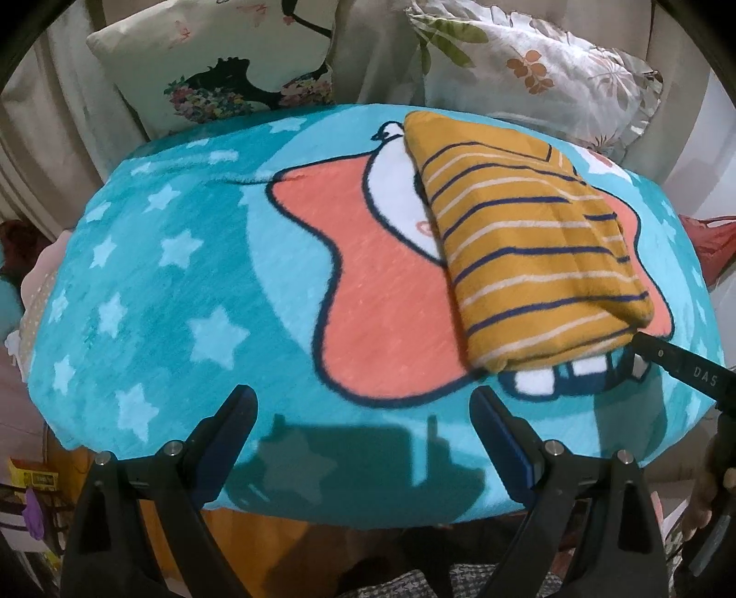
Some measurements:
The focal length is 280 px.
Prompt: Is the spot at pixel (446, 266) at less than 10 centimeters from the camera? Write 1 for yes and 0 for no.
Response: 0

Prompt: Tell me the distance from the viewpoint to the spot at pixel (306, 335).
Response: 20.6 centimeters

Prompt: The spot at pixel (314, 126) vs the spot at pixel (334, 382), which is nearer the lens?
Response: the spot at pixel (334, 382)

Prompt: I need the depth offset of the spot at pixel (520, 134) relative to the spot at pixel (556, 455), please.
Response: 18.8 centimeters

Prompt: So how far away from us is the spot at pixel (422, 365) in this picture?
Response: 19.4 centimeters

